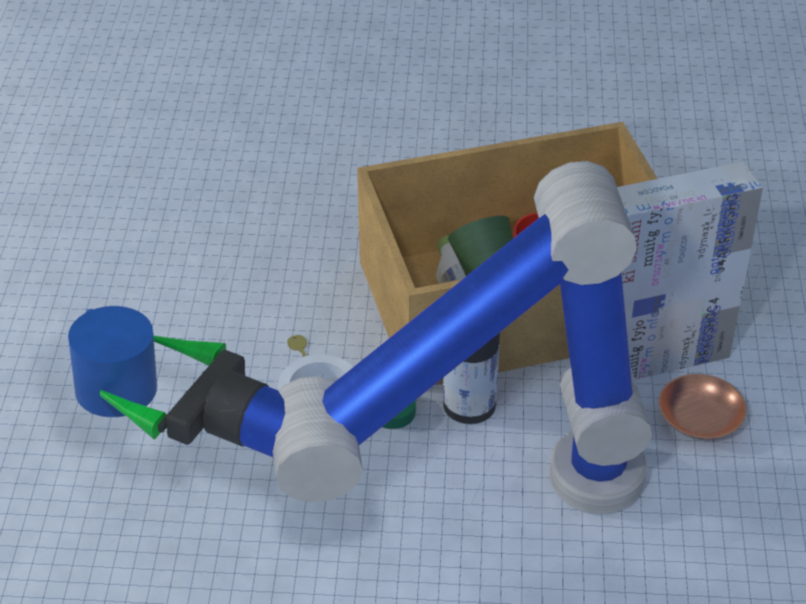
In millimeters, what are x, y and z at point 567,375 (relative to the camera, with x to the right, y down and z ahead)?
(195, 87, 1920)

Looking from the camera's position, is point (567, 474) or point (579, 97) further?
point (579, 97)

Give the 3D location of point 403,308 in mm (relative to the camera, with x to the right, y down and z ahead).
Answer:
(1, 8, 2036)

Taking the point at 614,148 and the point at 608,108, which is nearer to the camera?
the point at 614,148

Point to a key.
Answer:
(297, 343)

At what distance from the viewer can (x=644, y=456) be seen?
6.493ft

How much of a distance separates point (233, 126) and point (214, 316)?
42.6 cm

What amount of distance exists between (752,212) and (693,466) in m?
0.322

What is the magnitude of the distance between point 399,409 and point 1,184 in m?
0.991

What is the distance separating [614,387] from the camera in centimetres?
183.4

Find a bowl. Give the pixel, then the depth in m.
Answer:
(702, 406), 2.078 m

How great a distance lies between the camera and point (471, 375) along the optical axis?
199.9 cm

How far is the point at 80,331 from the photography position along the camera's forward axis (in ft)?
5.673

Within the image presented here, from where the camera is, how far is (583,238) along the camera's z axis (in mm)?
1649

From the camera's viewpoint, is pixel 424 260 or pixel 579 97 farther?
pixel 579 97

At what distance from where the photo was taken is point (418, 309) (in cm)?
200.8

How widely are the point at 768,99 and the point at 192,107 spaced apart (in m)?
0.911

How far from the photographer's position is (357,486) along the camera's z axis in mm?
1988

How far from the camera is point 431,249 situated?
2293mm
